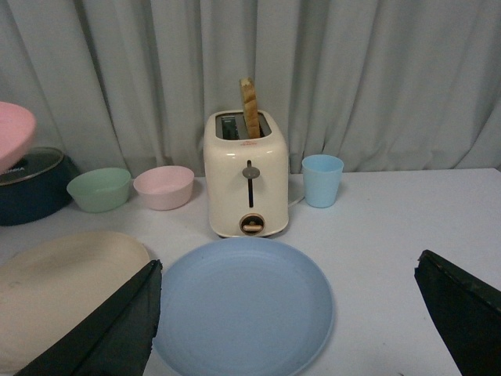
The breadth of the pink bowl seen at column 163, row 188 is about 4.4 in.
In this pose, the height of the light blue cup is 3.3 in.
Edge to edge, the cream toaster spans 4.9 in.
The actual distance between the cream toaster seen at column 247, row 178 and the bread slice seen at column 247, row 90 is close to 5.6 in.
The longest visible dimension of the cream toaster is 7.4 in.
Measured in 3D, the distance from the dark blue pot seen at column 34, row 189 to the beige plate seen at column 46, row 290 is 8.6 in.
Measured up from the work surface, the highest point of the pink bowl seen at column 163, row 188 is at 1.7 in.
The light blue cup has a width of 2.5 in.
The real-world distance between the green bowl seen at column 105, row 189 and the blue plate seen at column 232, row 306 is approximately 16.2 in.
